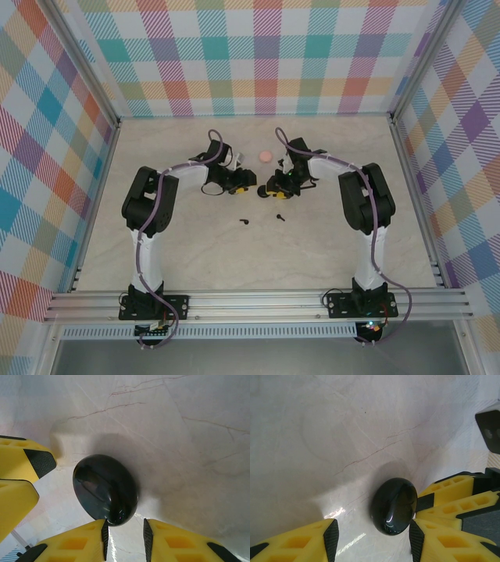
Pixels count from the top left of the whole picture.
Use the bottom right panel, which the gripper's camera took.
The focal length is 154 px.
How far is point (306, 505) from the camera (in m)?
0.087
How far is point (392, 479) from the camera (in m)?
0.127
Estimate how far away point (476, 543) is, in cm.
6.1
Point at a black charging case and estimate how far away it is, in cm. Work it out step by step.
Position in the image: (393, 505)
Edges: (381, 530), (406, 480)
Apparent size = √((406 - 381)² + (530 - 480)²) = 56 px
True size ≈ 4.5 cm
Distance = focal length · true size / apparent size = 154 · 4.5 / 56 = 12.4 cm
